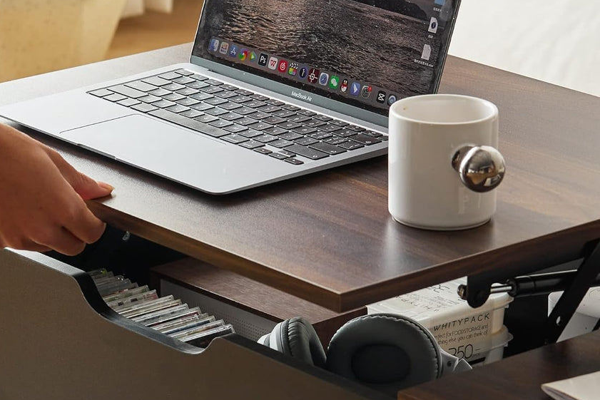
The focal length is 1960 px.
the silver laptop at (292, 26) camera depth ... 5.5 feet
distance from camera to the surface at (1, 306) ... 5.3 feet
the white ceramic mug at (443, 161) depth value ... 4.6 feet
